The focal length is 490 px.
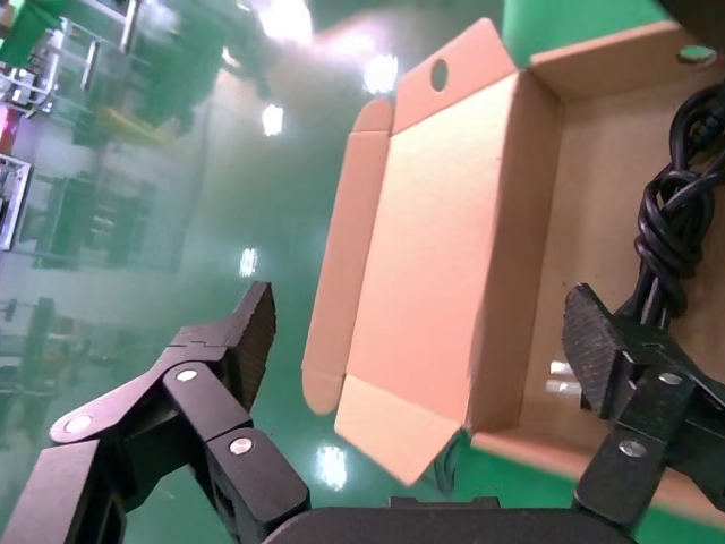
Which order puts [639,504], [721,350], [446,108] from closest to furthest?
[639,504] < [721,350] < [446,108]

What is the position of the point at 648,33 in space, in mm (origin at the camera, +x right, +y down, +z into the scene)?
(149, -124, 247)

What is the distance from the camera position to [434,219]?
1.176ft

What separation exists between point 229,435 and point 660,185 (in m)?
0.259

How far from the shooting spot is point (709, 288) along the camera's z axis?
0.810 ft

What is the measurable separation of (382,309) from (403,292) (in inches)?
1.26

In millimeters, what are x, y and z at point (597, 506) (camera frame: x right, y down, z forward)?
(37, 37, 75)

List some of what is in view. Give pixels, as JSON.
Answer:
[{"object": "black power cord", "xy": [688, 197]}]

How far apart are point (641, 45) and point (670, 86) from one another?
3.9cm

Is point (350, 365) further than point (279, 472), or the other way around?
point (350, 365)

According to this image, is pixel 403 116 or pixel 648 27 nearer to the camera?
pixel 648 27

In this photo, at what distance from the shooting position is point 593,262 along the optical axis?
0.293 metres

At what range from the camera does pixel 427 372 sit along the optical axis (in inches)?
13.04

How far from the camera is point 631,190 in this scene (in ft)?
0.933

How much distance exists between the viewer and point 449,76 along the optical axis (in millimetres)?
362

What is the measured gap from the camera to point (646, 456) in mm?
84

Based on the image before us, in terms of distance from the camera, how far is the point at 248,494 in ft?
0.265

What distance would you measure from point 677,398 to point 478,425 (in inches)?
7.90
